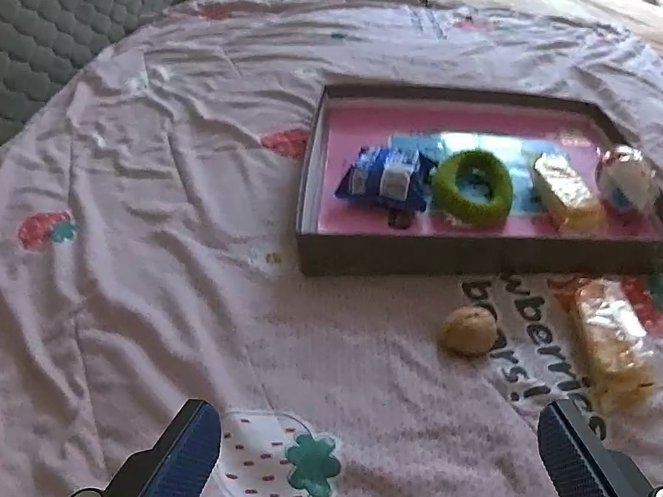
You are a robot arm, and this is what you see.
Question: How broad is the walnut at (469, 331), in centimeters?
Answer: I'd put it at 3.5 cm.

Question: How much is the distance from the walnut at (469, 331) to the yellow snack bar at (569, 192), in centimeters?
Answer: Close to 15.3 cm.

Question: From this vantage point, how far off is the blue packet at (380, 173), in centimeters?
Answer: 34.3 cm, roughly.

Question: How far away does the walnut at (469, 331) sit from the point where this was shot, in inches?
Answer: Maybe 10.4 in.

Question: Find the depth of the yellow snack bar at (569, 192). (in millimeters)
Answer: Somewhere near 332 mm.

